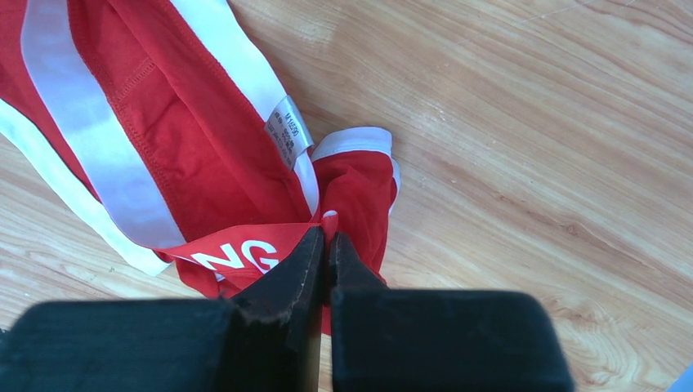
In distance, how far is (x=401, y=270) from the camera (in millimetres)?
246

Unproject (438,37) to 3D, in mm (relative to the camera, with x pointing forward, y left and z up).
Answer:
(201, -55, 90)

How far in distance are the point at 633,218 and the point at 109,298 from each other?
373 millimetres

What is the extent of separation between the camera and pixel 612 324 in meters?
0.256

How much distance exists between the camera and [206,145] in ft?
0.647

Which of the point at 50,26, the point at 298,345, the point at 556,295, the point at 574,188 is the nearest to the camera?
the point at 298,345

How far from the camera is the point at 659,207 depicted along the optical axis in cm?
22.9

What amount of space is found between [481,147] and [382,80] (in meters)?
0.075

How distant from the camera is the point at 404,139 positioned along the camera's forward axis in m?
0.218

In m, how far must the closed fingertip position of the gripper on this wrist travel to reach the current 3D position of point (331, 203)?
0.018

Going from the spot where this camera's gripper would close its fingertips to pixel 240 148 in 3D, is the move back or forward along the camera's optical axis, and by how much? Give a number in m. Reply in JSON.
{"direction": "forward", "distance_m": 0.043}

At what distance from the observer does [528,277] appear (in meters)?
0.246

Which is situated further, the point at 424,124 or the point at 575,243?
the point at 575,243

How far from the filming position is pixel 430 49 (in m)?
0.203

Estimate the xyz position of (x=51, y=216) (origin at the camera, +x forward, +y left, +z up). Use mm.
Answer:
(239, 200, -16)

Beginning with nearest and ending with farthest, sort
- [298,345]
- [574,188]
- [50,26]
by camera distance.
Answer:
1. [298,345]
2. [50,26]
3. [574,188]

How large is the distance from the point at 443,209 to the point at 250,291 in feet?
0.573

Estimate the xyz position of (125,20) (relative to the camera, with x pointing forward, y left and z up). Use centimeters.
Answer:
(18.6, 11.6, 9.3)

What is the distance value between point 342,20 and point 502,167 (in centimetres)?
13.3

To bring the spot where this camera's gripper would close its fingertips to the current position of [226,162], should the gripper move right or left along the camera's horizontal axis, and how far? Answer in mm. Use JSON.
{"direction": "left", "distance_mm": 57}

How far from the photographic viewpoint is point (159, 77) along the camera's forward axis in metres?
0.191

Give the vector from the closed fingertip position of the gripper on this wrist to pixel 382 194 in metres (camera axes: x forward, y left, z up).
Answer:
(0.028, -0.026, 0.018)

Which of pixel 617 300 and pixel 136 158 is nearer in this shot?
pixel 136 158

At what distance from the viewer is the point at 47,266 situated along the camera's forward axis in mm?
250

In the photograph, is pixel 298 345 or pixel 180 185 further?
pixel 180 185

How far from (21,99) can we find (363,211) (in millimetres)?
218

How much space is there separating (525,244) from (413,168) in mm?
96
